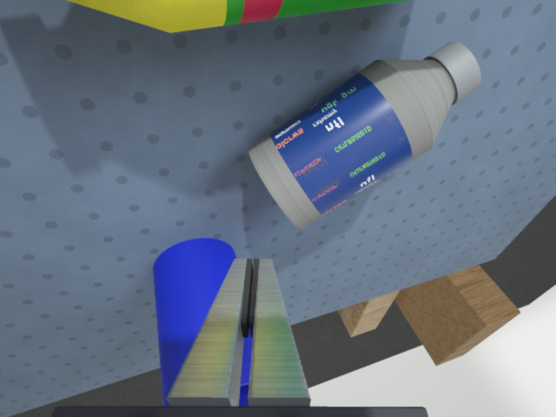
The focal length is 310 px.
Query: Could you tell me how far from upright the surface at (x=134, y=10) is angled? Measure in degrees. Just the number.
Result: 40
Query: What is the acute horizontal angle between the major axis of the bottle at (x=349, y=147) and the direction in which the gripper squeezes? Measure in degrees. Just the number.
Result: 29
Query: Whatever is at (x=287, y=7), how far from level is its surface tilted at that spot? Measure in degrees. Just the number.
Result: 48
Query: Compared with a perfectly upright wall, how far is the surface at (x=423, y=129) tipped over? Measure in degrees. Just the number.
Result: 76
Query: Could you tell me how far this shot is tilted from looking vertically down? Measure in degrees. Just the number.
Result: 50
